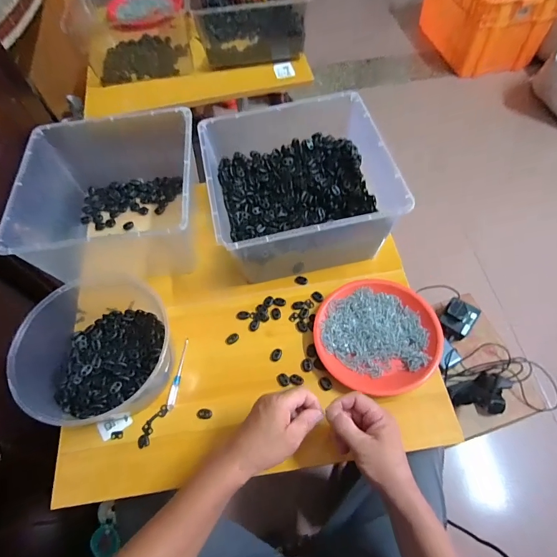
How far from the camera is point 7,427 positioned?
0.563 metres

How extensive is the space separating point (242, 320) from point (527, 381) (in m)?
0.645

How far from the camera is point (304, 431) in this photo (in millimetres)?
408

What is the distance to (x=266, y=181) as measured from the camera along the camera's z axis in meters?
0.713

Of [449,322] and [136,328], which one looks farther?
[449,322]

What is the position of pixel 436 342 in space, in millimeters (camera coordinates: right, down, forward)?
(244, 102, 530)

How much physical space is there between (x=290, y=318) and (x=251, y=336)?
74mm

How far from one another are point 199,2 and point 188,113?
60.3cm

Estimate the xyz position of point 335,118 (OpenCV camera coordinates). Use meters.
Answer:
(0.110, -0.297, 0.708)

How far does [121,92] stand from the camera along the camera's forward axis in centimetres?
101.5

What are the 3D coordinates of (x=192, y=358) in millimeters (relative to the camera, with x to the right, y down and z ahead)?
(-141, 136, 568)

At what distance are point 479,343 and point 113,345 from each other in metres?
0.797

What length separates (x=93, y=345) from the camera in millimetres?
574

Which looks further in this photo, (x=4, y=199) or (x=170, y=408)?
(x=4, y=199)

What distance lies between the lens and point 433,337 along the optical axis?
537 mm

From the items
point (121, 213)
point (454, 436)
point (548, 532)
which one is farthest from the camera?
point (548, 532)

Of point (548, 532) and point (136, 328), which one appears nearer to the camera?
point (136, 328)

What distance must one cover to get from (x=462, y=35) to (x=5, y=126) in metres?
1.879

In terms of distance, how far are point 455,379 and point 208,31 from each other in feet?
3.766

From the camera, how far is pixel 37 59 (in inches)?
57.53

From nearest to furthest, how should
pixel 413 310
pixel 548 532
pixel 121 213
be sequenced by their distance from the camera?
pixel 413 310 → pixel 121 213 → pixel 548 532

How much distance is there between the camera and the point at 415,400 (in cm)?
53.4

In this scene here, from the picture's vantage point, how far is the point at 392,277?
0.623 m
